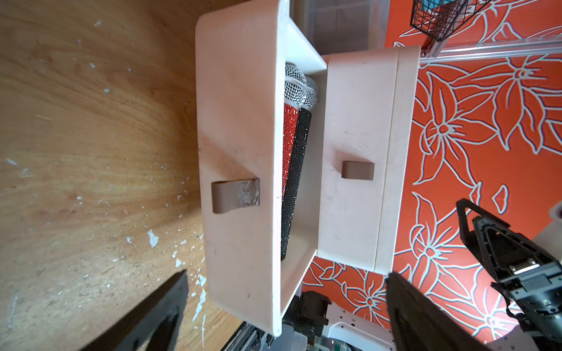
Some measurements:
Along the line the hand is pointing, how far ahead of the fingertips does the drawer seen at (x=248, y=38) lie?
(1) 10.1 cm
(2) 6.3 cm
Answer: 1
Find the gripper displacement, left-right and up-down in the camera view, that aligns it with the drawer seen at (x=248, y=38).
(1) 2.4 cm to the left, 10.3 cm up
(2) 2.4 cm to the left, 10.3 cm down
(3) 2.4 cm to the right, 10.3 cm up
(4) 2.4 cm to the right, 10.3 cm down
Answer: 1
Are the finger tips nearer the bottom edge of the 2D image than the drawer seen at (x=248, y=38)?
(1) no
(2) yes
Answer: 2
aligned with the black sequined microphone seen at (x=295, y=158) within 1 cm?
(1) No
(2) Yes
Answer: 1
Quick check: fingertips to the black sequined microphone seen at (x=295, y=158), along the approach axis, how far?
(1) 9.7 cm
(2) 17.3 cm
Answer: 2
